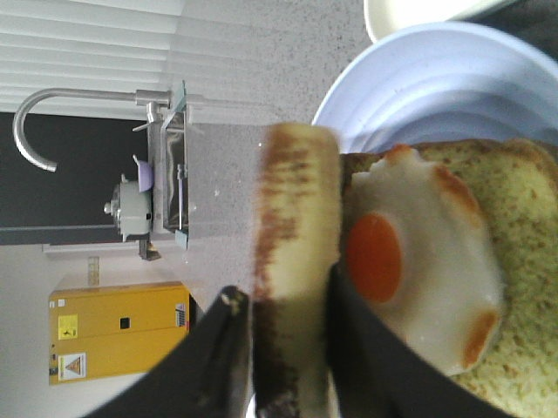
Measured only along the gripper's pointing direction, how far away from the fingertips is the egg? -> 4.4 cm
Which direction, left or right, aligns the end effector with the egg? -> right
